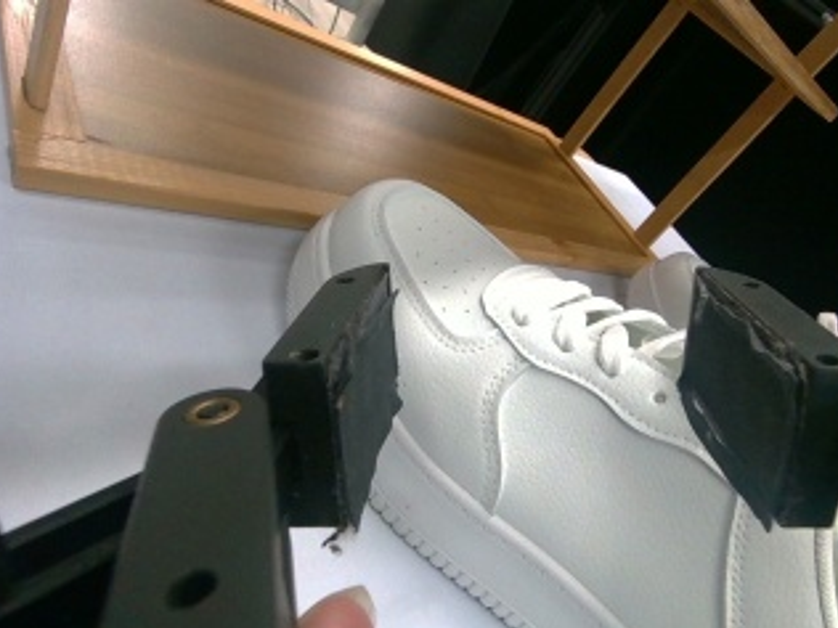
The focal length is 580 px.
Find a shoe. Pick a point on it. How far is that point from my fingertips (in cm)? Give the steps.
Where the fingertips would meet: pixel (532, 293), depth ~ 10.8 cm
Shoe: pixel (550, 486), depth ~ 17.1 cm
Ahead = object depth - fingertip depth = 17.1 - 10.8 = 6.3 cm
Right of the fingertips ~ 0.8 cm
Down from the fingertips ~ 5.4 cm
Total distance = sqrt(ahead**2 + right**2 + down**2) = sqrt(6.3**2 + 0.8**2 + 5.4**2) = 8.3 cm
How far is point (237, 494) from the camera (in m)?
0.059
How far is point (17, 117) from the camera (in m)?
0.200
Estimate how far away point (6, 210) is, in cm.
18.2
